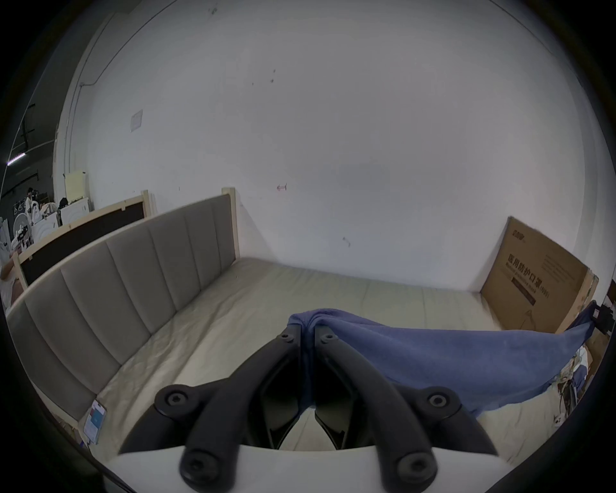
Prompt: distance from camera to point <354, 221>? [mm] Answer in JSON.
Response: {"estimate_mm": 818}

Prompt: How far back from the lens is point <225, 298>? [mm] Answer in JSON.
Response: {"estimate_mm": 668}

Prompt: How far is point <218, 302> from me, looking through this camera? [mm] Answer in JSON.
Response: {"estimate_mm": 642}

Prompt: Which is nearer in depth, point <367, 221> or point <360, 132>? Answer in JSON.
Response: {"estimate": "point <360, 132>"}

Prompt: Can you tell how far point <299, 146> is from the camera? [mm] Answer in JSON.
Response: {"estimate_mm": 735}

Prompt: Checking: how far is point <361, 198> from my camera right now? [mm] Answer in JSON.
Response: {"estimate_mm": 771}

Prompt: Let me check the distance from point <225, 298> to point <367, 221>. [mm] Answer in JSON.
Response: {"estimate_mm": 703}

